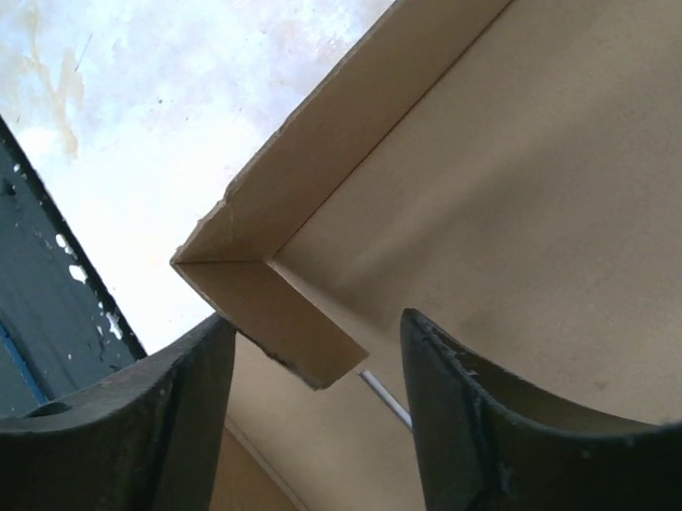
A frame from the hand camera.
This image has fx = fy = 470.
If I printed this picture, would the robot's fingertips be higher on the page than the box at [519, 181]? No.
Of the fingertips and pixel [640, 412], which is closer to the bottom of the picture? Pixel [640, 412] is closer to the bottom edge than the fingertips.
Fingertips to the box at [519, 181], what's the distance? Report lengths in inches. The gap is 3.4 inches.
